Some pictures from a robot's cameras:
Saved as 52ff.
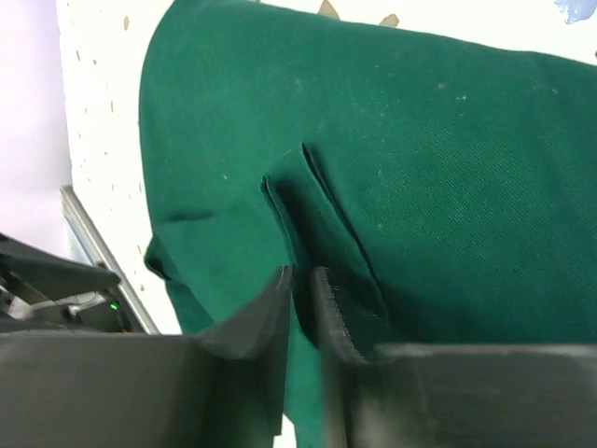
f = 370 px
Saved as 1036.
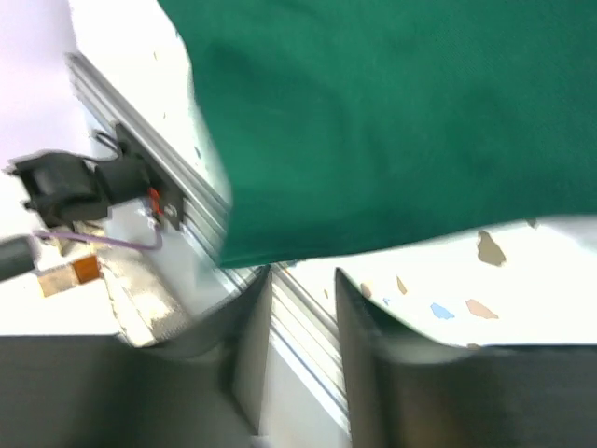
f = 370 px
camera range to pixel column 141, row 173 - 50.0cm
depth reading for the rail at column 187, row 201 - 46.5cm
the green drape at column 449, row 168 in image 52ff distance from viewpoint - 11.9cm
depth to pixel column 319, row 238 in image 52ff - 15.3cm
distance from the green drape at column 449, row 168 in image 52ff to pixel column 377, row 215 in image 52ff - 2.9cm
